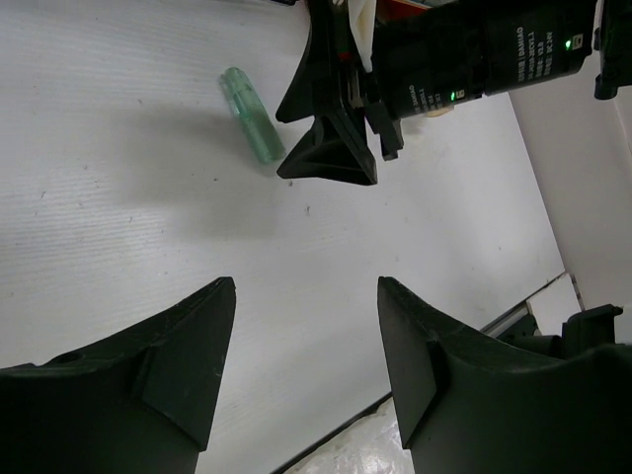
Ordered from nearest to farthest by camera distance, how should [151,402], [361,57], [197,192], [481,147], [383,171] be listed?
[151,402], [361,57], [197,192], [383,171], [481,147]

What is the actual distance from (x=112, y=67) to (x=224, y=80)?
0.087 m

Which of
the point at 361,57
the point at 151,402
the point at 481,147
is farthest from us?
the point at 481,147

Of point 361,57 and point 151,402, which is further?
point 361,57

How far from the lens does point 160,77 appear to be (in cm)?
28.4

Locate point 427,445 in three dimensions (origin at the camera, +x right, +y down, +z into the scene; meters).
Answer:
(0.023, 0.043, 0.082)

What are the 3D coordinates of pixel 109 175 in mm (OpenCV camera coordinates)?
(-135, -43, 247)

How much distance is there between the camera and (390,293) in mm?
120

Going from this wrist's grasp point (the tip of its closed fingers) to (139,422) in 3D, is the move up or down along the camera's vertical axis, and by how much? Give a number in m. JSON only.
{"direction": "down", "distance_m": 0.018}

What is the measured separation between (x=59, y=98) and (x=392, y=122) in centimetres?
20.7

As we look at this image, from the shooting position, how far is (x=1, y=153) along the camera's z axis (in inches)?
8.40

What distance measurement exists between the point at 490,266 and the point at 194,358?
0.505 metres

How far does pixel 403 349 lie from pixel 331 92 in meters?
0.145

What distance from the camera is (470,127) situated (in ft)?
1.923

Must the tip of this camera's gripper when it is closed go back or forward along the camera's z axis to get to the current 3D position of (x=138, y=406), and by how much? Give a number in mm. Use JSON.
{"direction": "back", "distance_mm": 78}

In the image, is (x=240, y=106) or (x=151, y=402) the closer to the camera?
(x=151, y=402)

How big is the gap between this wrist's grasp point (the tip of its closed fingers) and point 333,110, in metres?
0.101

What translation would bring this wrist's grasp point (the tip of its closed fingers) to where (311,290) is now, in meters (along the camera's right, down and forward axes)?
(0.000, 0.025, 0.178)

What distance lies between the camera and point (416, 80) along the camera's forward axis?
0.219 meters

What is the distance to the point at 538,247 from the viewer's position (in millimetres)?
648

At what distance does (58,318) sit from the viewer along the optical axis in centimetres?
21.3

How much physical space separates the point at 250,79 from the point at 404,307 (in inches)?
11.57

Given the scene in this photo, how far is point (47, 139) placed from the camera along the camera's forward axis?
0.229m

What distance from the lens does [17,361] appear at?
198mm

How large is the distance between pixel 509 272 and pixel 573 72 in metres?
0.402

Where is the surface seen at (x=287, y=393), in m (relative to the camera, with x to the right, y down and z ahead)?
(-0.023, 0.115, 0.293)

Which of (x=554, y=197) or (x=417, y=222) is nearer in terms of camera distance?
(x=417, y=222)
